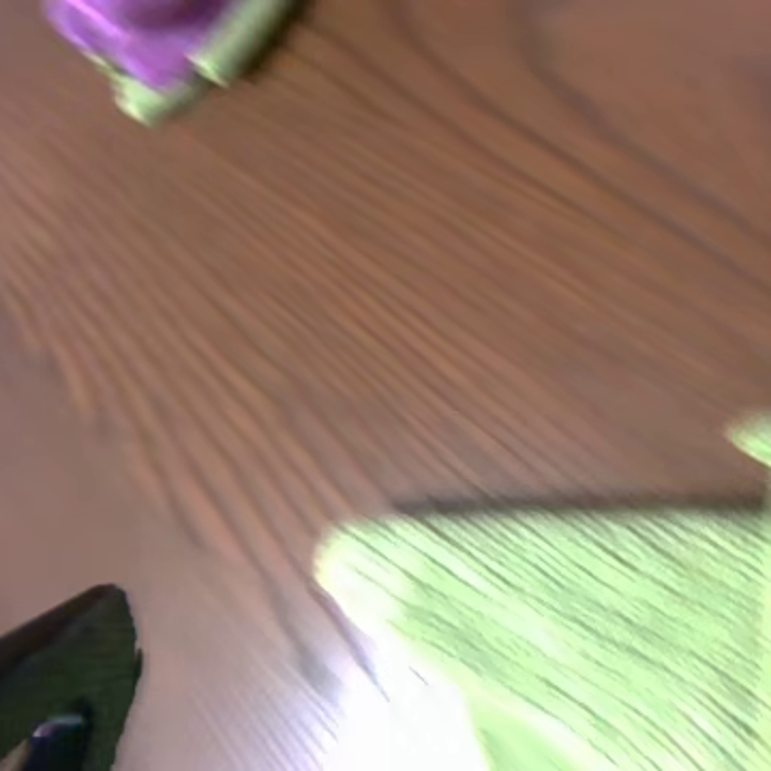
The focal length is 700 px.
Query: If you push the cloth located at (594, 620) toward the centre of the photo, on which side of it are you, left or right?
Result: right
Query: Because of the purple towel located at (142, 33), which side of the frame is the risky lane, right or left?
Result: left
